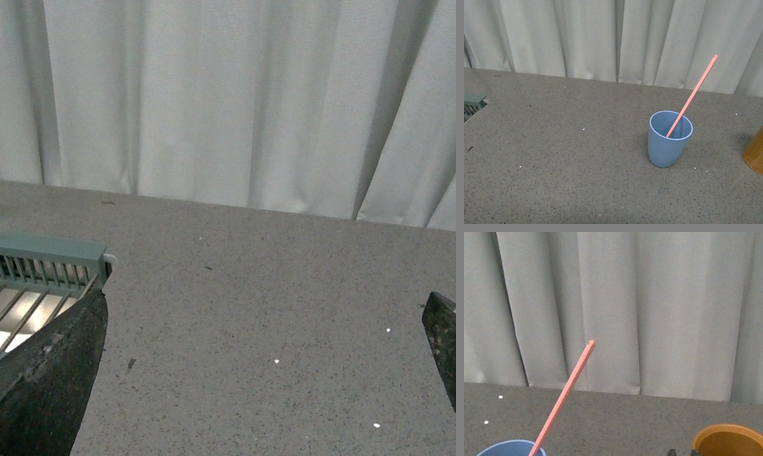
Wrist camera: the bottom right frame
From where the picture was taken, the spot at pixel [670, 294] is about 55.5 cm away.
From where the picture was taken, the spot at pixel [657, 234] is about 53.3 cm away.
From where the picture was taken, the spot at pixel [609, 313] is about 56.5 cm away.
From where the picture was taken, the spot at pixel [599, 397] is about 62.8 cm away.
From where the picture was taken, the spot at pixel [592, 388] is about 64.8 cm away.
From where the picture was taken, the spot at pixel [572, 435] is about 53.6 cm away.
